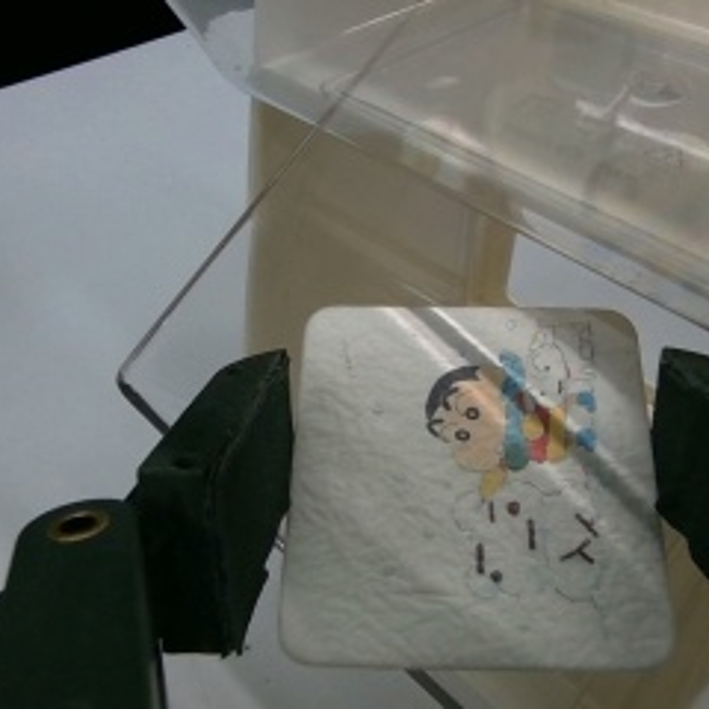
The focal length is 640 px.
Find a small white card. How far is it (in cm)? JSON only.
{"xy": [474, 547], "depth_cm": 8.3}
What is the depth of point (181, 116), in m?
0.379
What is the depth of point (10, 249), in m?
0.291
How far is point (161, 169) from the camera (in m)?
0.341
